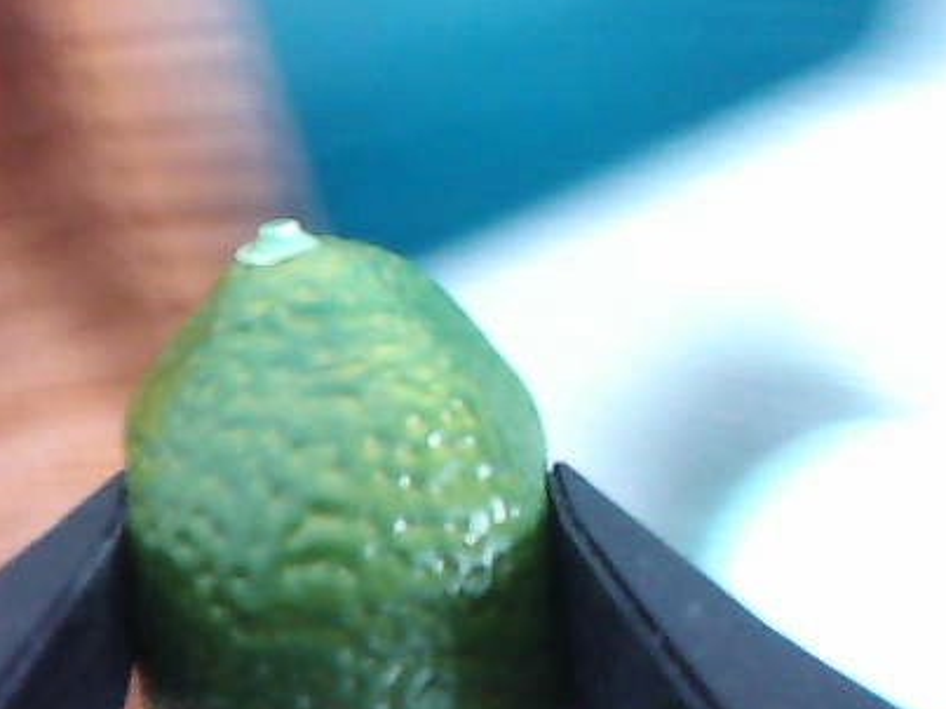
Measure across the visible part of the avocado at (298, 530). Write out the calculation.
True span ≈ 4.1 cm
Edges: (132, 554), (548, 496)
Span in pixels = √((548 − 132)² + (554 − 496)²) = 420 px
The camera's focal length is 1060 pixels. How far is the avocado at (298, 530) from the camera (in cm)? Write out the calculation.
Depth = focal length × true span / span in pixels = 1060 × 4.1 / 420 = 10.3 cm
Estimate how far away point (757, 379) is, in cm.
31.0
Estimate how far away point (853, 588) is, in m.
0.304
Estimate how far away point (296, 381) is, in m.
0.101
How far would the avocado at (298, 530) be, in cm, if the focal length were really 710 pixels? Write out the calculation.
Depth = focal length × true span / span in pixels = 710 × 4.1 / 420 = 6.9 cm
